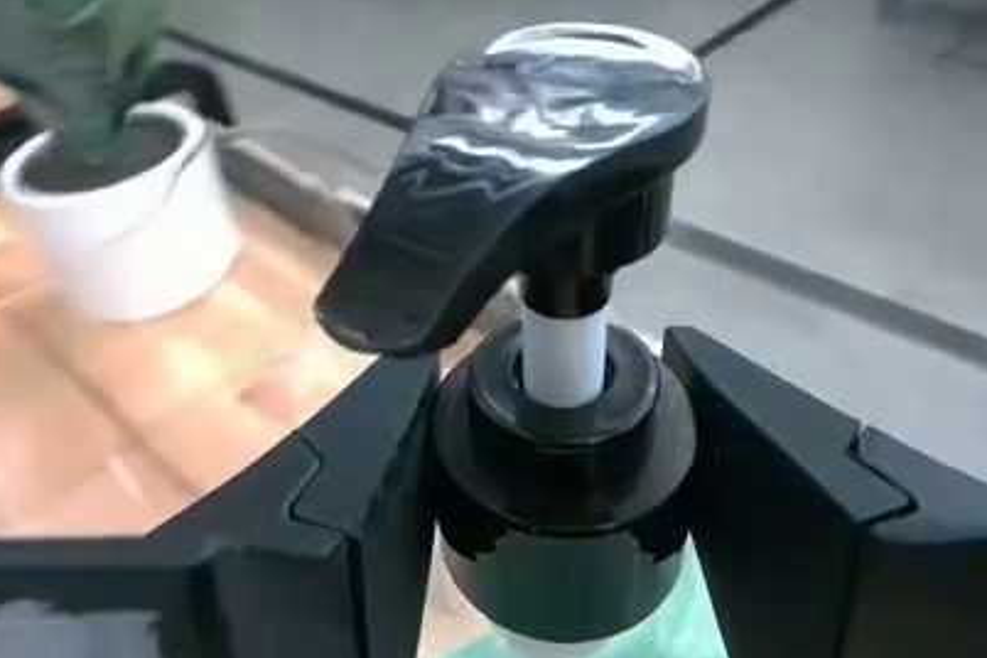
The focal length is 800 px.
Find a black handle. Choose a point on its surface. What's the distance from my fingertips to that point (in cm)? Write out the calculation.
Where the fingertips would meet: pixel (568, 370), depth ≈ 10.9 cm
Black handle: pixel (558, 126), depth ≈ 7.2 cm
Forward = object depth − fingertip depth = 7.2 − 10.9 = -3.7 cm
Right of the fingertips ≈ -0.4 cm
Down from the fingertips ≈ -2.8 cm
Distance = √(forward² + right² + down²) = √((-3.7)² + (-0.4)² + (-2.8)²) = 4.7 cm
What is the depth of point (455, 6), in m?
3.088
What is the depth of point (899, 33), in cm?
257.3
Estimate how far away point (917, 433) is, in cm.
133.0
